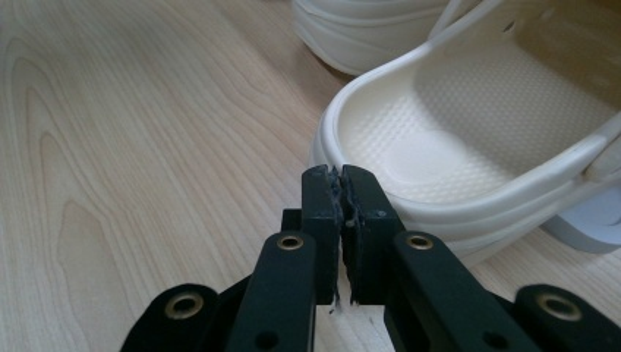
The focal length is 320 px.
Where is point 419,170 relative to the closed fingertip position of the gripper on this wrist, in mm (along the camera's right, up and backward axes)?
(43, 9, -39)

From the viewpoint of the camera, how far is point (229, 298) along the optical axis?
0.063 meters

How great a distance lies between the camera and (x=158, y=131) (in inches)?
7.82

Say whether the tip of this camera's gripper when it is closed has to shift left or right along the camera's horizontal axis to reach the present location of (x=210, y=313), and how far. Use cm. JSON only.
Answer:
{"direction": "left", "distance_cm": 2.6}

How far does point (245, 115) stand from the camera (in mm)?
206

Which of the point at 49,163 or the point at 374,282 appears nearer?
the point at 374,282

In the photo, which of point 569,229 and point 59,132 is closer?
point 569,229

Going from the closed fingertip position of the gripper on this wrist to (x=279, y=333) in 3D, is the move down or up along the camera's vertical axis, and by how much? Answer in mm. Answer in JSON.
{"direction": "down", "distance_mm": 18}

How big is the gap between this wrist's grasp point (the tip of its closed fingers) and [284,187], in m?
0.069

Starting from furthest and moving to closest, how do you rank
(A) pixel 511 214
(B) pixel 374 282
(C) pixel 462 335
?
1. (A) pixel 511 214
2. (B) pixel 374 282
3. (C) pixel 462 335

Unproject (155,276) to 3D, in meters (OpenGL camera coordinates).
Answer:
(-0.073, -0.048, -0.151)

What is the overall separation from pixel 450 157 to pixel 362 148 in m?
0.047

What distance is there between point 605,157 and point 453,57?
3.57 inches

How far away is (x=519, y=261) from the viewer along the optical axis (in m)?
0.155

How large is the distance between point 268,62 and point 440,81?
124 mm

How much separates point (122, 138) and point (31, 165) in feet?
0.168

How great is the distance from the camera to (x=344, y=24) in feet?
0.572

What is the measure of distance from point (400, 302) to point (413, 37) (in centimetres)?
16.3

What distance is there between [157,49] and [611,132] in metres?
0.268

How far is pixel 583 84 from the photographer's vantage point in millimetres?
171

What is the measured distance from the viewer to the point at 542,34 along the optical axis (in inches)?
6.97

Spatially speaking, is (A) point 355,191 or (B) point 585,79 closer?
(A) point 355,191

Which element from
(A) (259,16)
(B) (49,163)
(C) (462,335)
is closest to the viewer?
(C) (462,335)

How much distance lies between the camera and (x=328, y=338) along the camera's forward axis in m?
0.137

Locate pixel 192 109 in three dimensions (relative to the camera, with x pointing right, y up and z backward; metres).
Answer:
(-0.077, 0.043, -0.209)

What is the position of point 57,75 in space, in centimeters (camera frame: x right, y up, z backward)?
(-18.1, 7.2, -22.6)

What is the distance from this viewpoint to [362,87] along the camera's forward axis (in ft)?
0.441
